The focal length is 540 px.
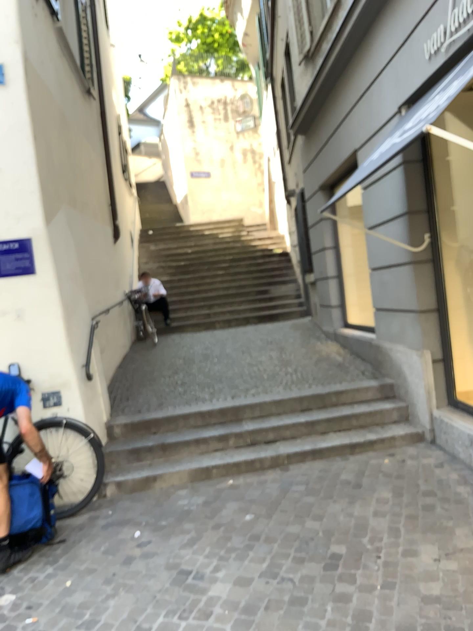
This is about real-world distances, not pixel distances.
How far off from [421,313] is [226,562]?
8.62 feet

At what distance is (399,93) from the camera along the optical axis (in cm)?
407

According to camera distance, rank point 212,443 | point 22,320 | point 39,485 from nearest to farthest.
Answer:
point 39,485
point 22,320
point 212,443

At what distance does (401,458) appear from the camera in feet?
13.5

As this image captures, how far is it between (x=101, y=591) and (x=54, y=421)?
4.99ft

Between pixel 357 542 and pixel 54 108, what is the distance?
4277mm

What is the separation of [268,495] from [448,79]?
9.42 feet

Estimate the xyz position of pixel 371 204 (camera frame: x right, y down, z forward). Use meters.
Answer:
(1.15, -0.93, 4.56)

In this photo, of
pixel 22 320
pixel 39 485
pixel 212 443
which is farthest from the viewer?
pixel 212 443

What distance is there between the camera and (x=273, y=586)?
2.66 m

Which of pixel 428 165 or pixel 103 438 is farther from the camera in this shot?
pixel 103 438

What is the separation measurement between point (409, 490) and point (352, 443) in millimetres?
928

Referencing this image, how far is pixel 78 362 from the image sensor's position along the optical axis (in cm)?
436

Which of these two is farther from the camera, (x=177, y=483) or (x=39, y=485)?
(x=177, y=483)

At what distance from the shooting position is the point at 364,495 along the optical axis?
11.7ft

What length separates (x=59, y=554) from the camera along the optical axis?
3268 mm

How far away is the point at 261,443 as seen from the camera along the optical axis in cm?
455

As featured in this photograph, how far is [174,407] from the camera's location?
4867 mm

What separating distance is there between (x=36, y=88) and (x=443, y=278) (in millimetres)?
3652

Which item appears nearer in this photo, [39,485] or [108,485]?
[39,485]

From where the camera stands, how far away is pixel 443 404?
4293 mm

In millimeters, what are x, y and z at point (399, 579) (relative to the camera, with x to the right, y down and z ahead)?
(785, 1289, 2600)

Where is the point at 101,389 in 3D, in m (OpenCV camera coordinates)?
(-1.22, 0.68, 4.77)
